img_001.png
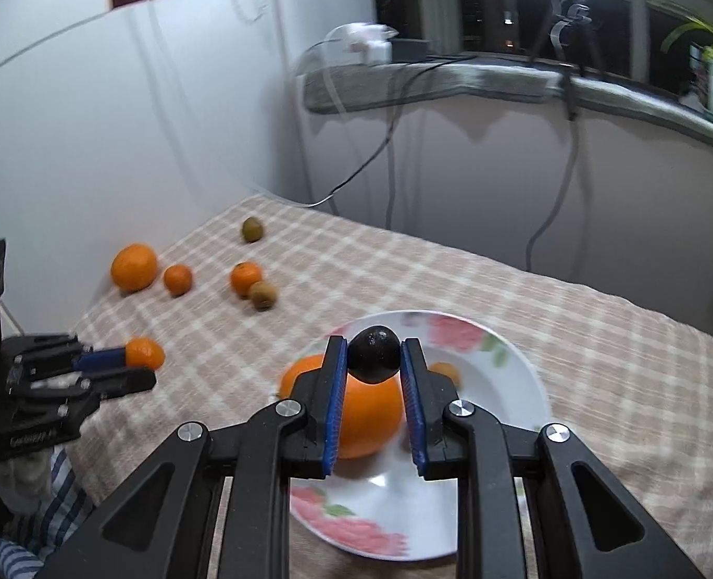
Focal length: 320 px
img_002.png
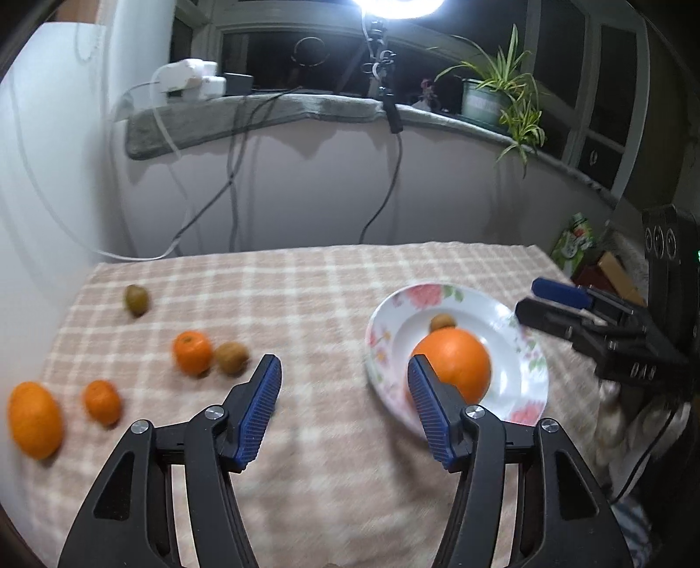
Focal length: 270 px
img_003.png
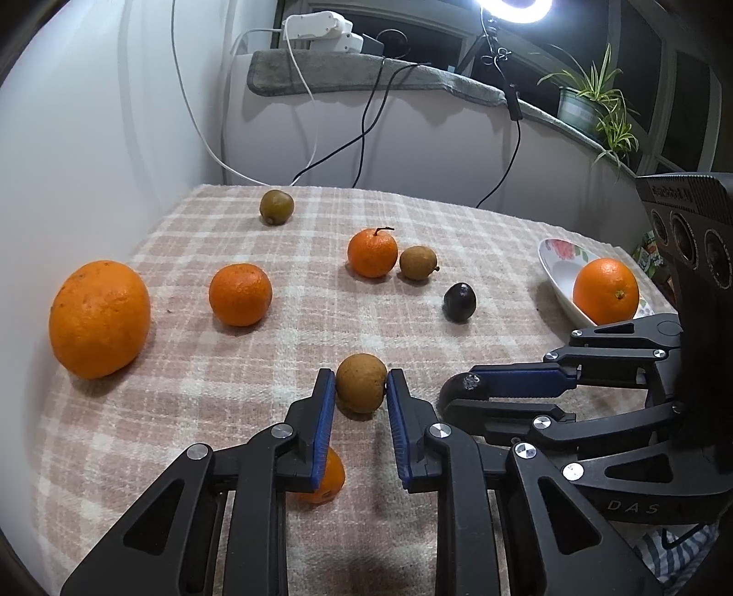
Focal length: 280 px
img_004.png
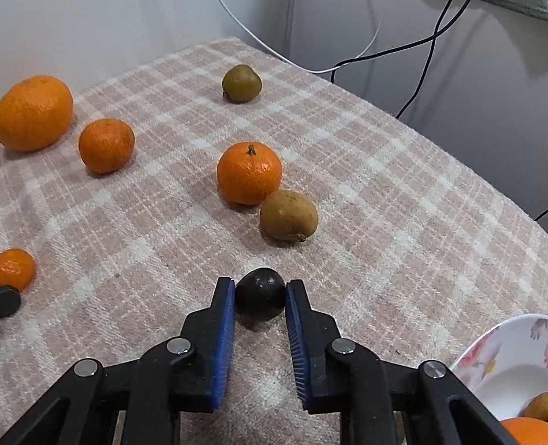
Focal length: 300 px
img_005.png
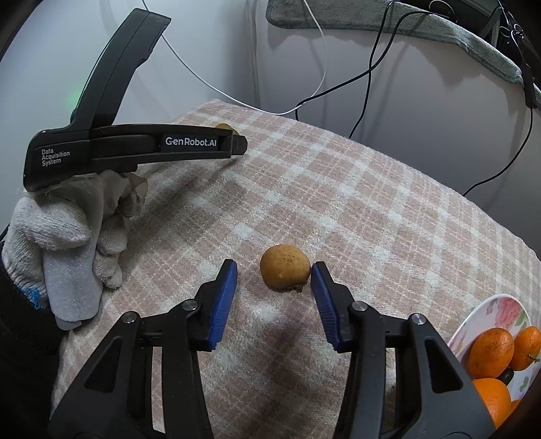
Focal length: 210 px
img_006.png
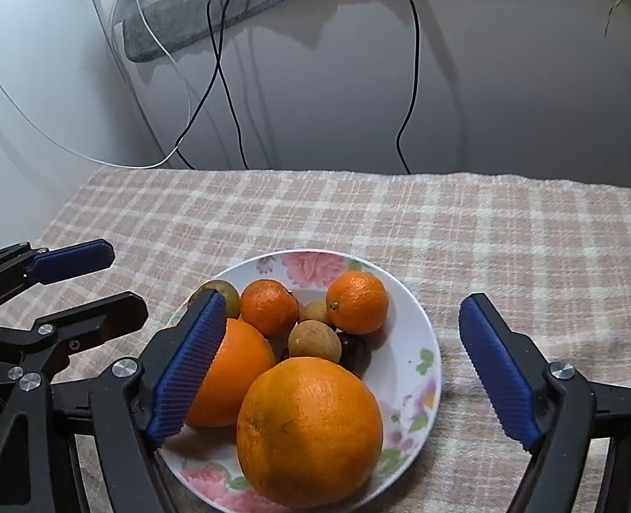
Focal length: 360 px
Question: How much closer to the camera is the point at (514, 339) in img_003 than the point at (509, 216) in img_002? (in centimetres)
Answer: 40.5 cm

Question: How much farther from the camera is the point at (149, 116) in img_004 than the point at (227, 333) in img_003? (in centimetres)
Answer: 7.0 cm

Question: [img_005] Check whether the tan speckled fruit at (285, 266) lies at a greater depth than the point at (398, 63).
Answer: no

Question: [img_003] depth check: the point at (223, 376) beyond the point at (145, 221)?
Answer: no

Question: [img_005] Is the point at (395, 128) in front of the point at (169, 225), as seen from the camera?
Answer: no

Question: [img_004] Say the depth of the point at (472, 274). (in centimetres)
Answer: 16.0 cm

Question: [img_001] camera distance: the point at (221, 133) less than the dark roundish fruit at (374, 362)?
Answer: no

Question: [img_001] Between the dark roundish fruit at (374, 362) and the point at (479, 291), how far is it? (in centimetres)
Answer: 20.9 cm

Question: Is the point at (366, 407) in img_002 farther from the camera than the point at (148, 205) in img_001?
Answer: no

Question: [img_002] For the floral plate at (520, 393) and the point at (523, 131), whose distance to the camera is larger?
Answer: the point at (523, 131)

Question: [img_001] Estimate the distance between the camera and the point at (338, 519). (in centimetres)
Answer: 14.2 cm

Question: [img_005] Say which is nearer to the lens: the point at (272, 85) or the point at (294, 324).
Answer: the point at (294, 324)

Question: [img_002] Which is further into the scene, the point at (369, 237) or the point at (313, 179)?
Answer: the point at (369, 237)

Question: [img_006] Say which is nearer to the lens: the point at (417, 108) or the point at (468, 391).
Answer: the point at (468, 391)

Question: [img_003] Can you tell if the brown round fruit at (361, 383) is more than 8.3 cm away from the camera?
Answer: yes

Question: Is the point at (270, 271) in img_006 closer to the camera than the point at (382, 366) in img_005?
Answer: no

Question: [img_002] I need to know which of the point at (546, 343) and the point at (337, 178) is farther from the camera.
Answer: the point at (337, 178)

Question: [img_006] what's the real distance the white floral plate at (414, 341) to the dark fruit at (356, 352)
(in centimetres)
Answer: 3.5 cm

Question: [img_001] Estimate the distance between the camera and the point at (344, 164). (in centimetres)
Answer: 56.6 cm

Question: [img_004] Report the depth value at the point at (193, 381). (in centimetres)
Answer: 6.8 cm

